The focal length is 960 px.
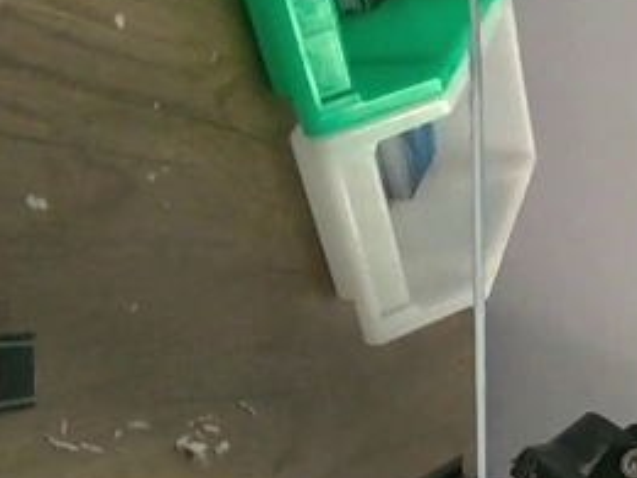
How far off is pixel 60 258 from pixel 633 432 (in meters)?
0.20

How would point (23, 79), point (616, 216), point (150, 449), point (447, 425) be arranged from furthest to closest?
1. point (616, 216)
2. point (447, 425)
3. point (150, 449)
4. point (23, 79)

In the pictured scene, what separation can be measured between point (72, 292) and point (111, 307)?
2.1cm

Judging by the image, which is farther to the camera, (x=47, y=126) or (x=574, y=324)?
(x=574, y=324)

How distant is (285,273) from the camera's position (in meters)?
0.47

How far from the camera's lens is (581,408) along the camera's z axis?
2.490 feet

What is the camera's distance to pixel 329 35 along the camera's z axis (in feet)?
1.35

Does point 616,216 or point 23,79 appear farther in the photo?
point 616,216

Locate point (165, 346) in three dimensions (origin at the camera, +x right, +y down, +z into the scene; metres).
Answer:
(-0.057, 0.041, 0.383)

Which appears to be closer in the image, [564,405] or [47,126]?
[47,126]

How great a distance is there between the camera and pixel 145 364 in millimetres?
372

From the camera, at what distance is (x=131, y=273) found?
365 millimetres

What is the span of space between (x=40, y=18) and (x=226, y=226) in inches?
5.10

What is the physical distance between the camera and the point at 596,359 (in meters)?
0.75

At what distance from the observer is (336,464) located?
519 millimetres

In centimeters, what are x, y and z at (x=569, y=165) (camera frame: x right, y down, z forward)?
(20.6, -6.0, 77.0)

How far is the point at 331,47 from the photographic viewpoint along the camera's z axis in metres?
0.42

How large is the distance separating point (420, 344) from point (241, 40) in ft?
0.90

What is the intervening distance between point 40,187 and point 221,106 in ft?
0.37

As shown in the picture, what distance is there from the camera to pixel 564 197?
770mm

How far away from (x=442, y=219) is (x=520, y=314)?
0.25 m

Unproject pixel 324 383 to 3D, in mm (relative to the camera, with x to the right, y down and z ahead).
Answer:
(4, 75, 507)

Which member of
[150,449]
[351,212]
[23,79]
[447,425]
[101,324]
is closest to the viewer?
[23,79]
